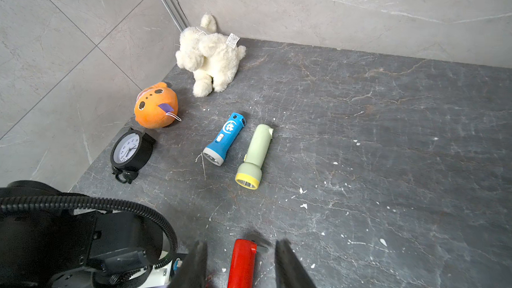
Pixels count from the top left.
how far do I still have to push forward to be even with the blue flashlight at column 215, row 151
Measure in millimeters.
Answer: Roughly 278 mm
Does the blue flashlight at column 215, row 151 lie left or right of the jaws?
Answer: Left
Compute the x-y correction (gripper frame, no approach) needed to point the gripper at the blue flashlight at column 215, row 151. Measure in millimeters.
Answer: 59 mm to the left; 114 mm down
